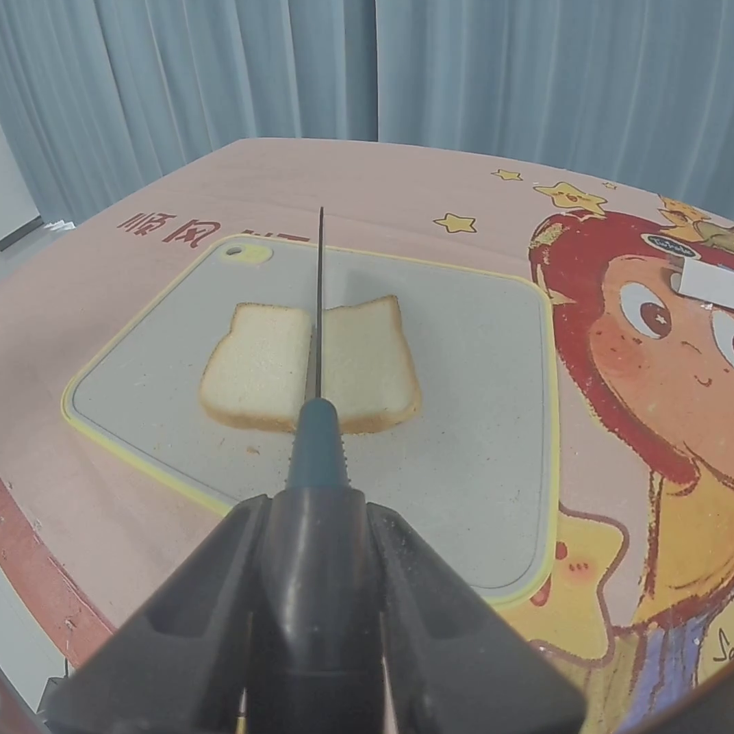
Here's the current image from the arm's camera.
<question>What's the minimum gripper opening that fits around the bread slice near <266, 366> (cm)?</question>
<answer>5.1 cm</answer>
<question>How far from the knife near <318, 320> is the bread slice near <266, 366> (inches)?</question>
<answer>1.8 in</answer>
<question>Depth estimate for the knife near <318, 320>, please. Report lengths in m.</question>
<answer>0.203 m</answer>
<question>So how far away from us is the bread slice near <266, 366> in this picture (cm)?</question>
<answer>17.2 cm</answer>
